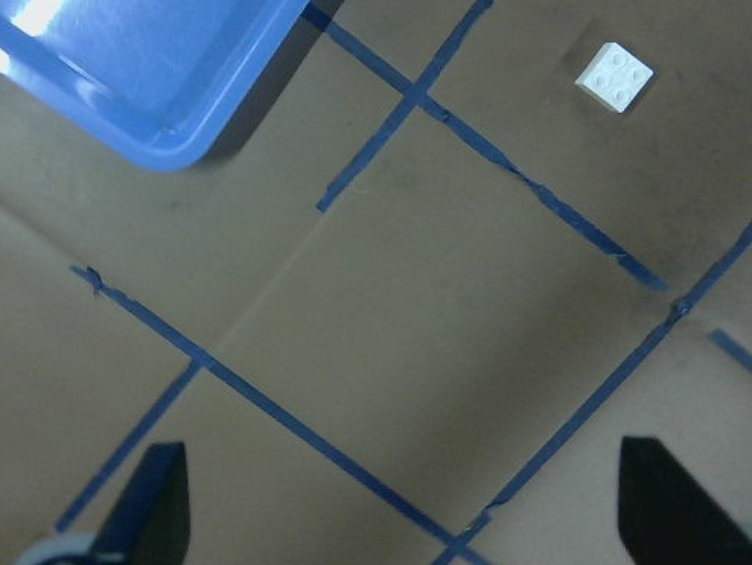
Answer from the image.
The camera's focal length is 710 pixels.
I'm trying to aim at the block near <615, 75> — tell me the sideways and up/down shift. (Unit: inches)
right 6.1 inches, up 4.1 inches
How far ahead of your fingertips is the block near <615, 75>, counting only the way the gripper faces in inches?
11.6 inches
